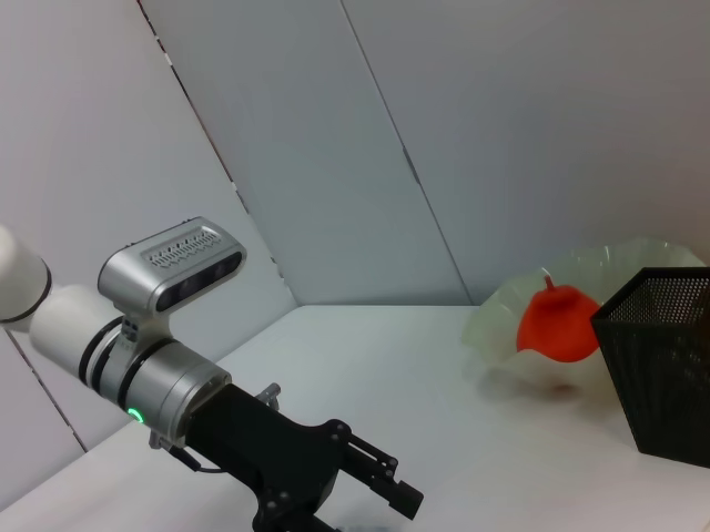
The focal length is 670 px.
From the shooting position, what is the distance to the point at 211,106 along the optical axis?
1.05m

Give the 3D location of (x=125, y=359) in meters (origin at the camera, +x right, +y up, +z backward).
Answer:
(-0.163, -0.063, -0.466)

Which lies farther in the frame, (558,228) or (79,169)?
(79,169)

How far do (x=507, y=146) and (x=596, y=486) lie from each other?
0.37 m

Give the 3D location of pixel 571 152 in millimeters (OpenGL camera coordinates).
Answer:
(206, 114, -664)

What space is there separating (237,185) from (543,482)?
76.8 centimetres

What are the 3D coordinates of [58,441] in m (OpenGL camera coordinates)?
(-0.426, -0.244, -0.951)

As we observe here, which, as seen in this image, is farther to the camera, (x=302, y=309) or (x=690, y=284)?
(x=302, y=309)

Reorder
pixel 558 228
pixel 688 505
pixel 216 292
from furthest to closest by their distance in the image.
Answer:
pixel 216 292
pixel 558 228
pixel 688 505

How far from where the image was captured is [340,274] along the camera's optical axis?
1.05m

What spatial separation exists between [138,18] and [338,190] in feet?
1.36

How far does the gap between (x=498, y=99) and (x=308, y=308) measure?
55.2 cm

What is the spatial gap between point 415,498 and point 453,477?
86 millimetres

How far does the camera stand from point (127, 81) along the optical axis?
3.329 feet

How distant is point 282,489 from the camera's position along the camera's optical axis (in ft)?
1.35

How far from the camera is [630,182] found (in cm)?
63.9

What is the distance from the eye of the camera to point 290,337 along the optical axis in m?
1.04

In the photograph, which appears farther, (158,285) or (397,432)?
(397,432)

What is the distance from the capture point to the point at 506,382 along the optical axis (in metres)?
0.64

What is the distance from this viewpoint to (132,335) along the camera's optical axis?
46.0 centimetres

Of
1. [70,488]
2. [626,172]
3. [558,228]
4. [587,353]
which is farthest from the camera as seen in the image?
[70,488]

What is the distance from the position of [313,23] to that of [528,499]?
0.59m

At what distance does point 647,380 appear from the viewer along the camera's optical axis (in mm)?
437
